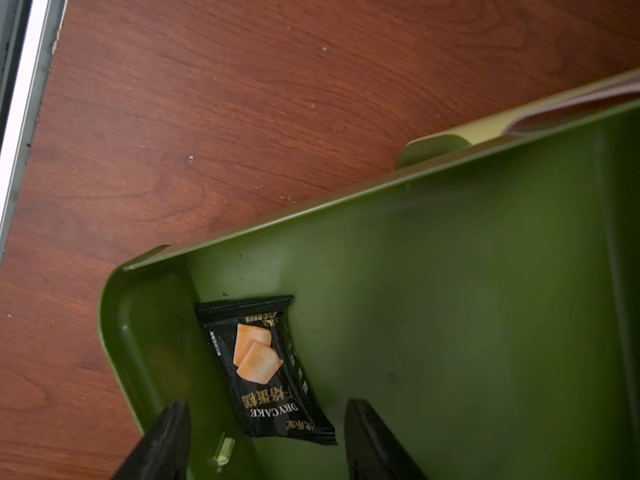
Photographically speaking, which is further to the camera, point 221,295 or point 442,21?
point 442,21

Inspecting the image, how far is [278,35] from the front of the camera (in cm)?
18.5

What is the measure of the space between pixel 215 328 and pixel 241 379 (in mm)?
29

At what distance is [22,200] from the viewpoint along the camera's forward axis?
0.160 m

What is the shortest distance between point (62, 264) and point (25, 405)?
0.300 ft

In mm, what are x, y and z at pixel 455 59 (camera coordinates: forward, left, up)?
(216, -83, 106)

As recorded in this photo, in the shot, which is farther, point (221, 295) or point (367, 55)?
point (367, 55)

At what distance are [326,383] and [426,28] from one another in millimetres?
210

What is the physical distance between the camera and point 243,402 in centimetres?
16.4

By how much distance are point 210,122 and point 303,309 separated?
11.6 cm

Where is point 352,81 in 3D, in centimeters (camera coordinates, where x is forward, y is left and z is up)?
(20.0, -1.8, 9.1)

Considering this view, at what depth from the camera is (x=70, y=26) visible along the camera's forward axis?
156mm

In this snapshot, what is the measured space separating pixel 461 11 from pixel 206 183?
187mm

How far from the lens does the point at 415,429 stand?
19.2cm

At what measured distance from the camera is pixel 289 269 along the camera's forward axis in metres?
0.171

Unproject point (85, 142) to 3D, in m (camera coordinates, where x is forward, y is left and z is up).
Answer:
(0.164, 0.136, 0.053)

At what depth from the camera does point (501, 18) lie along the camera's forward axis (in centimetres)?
22.0

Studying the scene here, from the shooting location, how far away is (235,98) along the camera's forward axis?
18.3cm

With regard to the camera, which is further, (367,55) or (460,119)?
(460,119)

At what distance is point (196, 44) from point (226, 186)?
0.251 ft

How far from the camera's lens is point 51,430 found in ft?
0.589
